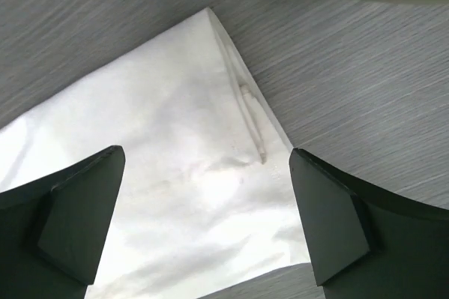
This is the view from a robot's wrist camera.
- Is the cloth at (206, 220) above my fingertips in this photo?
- No.
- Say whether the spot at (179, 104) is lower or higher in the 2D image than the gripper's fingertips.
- In the 2D image, the spot at (179, 104) appears higher than the gripper's fingertips.
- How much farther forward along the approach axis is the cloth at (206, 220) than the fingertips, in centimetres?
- It's 1.4cm.
